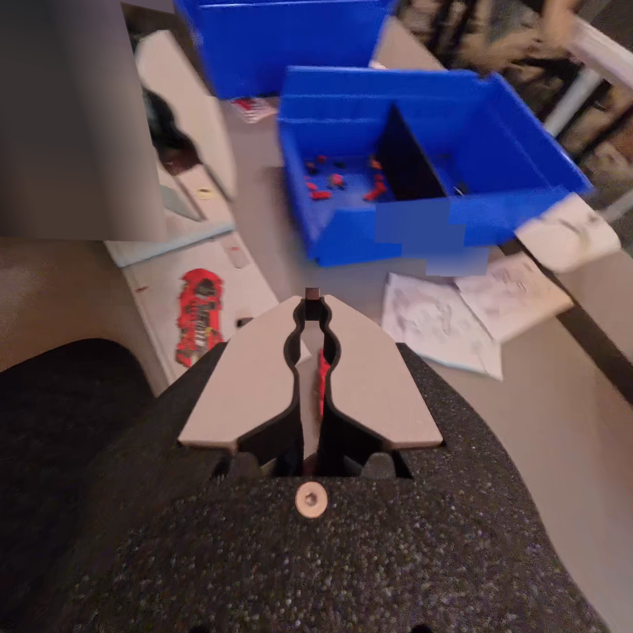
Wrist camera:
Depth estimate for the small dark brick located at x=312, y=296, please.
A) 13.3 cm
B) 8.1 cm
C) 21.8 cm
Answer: A)
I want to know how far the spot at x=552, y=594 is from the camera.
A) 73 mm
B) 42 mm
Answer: B)
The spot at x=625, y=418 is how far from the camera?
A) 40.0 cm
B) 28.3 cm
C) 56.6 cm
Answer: B)
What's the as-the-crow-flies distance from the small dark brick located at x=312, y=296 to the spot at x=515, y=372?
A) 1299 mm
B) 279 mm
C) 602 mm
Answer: B)
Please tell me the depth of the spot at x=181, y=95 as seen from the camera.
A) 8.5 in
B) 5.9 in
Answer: B)
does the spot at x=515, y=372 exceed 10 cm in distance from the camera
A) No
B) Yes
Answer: B)
